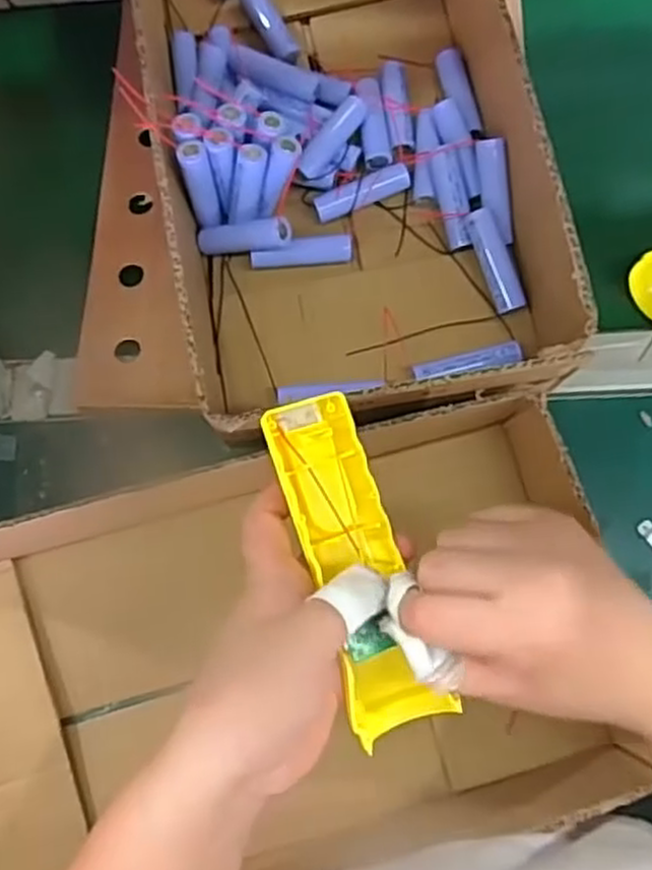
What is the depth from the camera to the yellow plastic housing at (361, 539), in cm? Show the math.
Edge pixels: (289, 402), (411, 724)
Physical size across the view ≈ 15.9 cm
Size in pixels = √((411 − 289)² + (724 − 402)²) = 344 px
Focal length ≈ 760 px
Distance from the camera = focal length × physical size / size in pixels = 760 × 15.9 / 344 = 35.1 cm
